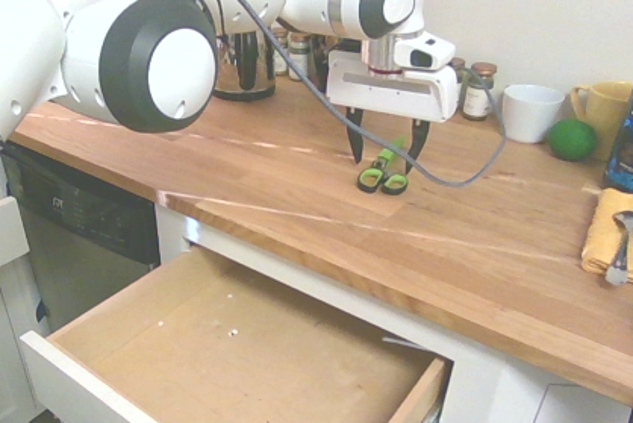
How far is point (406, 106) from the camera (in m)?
0.852
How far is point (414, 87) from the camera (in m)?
0.834
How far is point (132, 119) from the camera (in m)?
0.446
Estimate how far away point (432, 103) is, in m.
0.826
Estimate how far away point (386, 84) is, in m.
0.858
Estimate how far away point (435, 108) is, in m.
0.826
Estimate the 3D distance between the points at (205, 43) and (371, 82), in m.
0.487
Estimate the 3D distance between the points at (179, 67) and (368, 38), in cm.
39.0
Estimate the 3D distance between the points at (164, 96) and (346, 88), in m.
0.532
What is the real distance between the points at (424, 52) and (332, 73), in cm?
15.8
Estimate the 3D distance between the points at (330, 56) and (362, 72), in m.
0.066
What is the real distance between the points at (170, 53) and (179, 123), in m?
0.058
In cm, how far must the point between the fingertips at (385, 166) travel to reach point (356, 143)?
6.0
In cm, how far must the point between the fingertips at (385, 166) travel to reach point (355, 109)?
10.5
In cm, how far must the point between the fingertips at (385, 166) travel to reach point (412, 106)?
12.4
